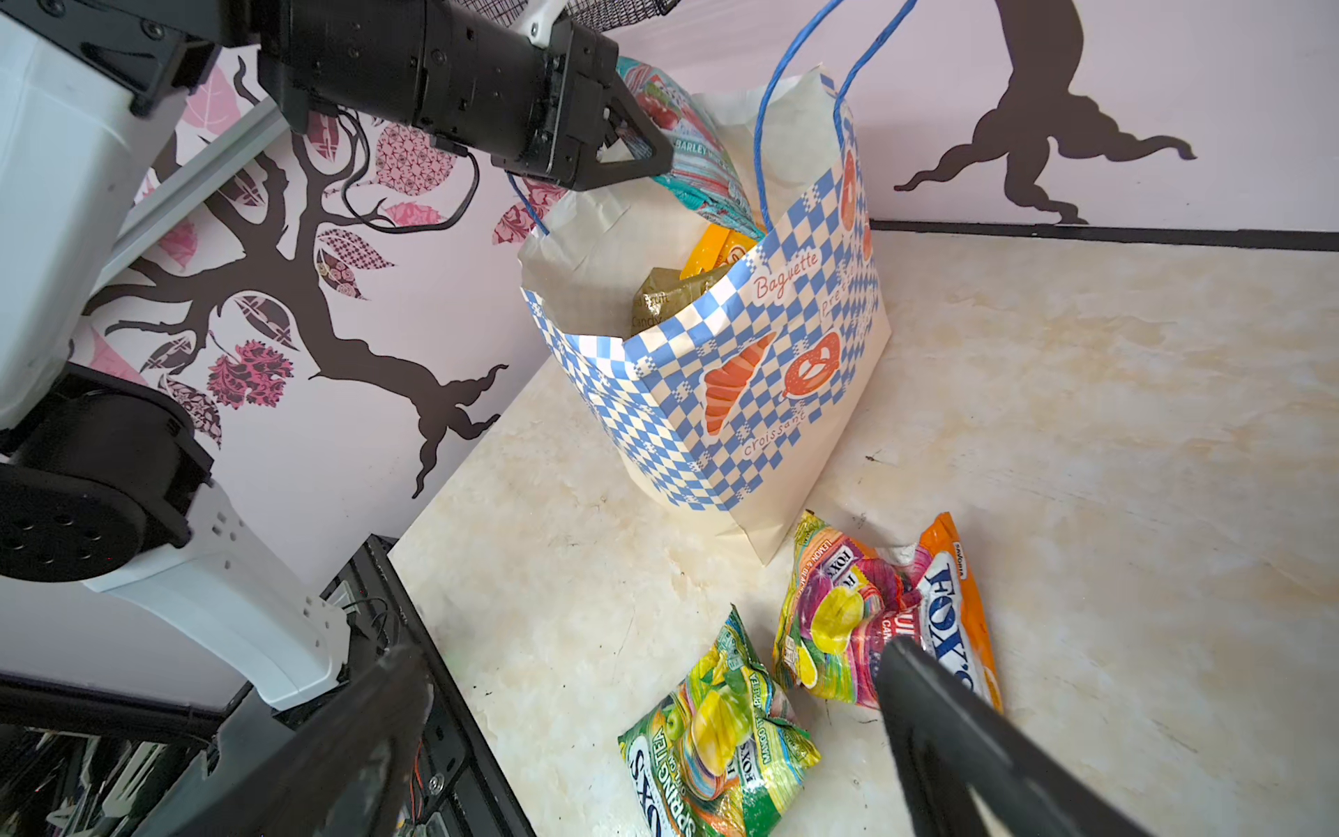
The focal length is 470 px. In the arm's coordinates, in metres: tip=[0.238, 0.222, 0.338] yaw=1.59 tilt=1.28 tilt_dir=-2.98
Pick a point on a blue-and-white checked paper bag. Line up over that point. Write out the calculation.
Blue-and-white checked paper bag: pixel (797, 294)
Going straight down, the gripper lands at: (869, 821)
Offset right in the picture ~ 0.058 m, ignoring height (the point only appears left of the landing spot because of the viewpoint)
Offset up in the picture ~ 0.209 m
Picture right, in the arm's axes = (cos(yaw), sin(yaw)) = (cos(1.59), sin(1.59)) = (-0.019, 1.000)
Picture up, in the arm's axes = (-sin(yaw), cos(yaw)) = (-1.000, -0.019)
Move = offset right * picture right + offset up * picture up = 0.058 * (-0.019, 1.000) + 0.209 * (-1.000, -0.019) = (-0.210, 0.054) m
New position = tip + move = (0.238, 0.222) + (-0.210, 0.054) = (0.028, 0.276) m
Distance to move = sqrt((-0.210)**2 + 0.054**2) = 0.217 m
Lined up already (within 0.02 m)? 0.217 >= 0.02, so no
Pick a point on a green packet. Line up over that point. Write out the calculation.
Green packet: pixel (718, 754)
Going straight down, the gripper lands at: (869, 821)
Offset right in the picture ~ -0.083 m
Offset up in the picture ~ 0.034 m
Picture right, in the arm's axes = (cos(yaw), sin(yaw)) = (cos(1.59), sin(1.59)) = (-0.019, 1.000)
Picture up, in the arm's axes = (-sin(yaw), cos(yaw)) = (-1.000, -0.019)
Move = offset right * picture right + offset up * picture up = -0.083 * (-0.019, 1.000) + 0.034 * (-1.000, -0.019) = (-0.032, -0.084) m
New position = tip + move = (0.238, 0.222) + (-0.032, -0.084) = (0.206, 0.138) m
Distance to move = sqrt((-0.032)**2 + (-0.084)**2) = 0.090 m
Lined up already (within 0.02 m)? 0.090 >= 0.02, so no
